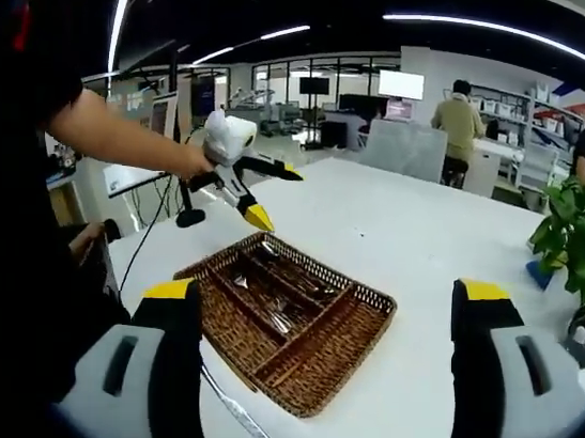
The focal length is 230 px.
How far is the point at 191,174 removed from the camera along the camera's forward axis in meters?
0.360

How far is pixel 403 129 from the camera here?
1.024m

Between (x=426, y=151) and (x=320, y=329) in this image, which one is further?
(x=426, y=151)

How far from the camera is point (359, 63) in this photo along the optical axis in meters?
4.399

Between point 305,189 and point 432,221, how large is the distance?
0.482 meters

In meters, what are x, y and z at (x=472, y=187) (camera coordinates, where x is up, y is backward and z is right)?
(0.311, -2.087, 2.160)

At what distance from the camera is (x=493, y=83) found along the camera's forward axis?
2553 millimetres

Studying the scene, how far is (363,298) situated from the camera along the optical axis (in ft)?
1.302

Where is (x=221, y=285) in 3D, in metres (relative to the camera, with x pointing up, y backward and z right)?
(-0.136, -0.424, -0.142)

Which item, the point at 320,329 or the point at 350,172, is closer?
the point at 320,329

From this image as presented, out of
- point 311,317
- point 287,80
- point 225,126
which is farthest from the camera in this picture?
point 287,80

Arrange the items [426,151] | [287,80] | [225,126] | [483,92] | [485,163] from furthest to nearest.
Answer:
[287,80]
[483,92]
[485,163]
[426,151]
[225,126]

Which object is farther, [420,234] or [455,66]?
[455,66]

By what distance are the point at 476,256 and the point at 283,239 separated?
1.784 feet

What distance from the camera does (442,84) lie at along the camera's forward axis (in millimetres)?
3340

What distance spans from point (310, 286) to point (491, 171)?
2790mm

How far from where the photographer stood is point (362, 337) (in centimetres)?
33.7

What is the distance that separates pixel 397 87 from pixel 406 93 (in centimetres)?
15.5

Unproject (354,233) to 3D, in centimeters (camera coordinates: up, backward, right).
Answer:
(-4.2, -61.0, 17.1)

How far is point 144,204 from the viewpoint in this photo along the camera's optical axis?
2477 millimetres

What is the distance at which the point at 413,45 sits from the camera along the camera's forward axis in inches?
132.83

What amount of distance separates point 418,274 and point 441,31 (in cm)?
507.4

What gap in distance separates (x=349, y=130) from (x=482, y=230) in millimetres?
4085
